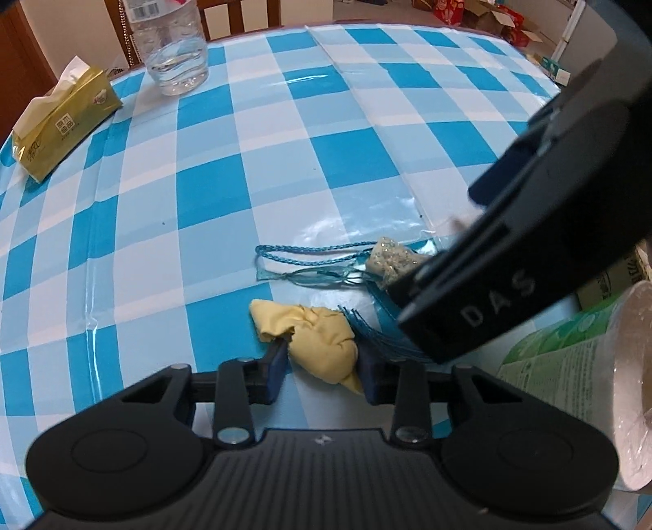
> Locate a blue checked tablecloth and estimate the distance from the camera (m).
(245, 163), 0.222m
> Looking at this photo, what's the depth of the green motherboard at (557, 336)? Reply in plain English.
The camera can't see the green motherboard from here.
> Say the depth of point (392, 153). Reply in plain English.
Roughly 0.230m.
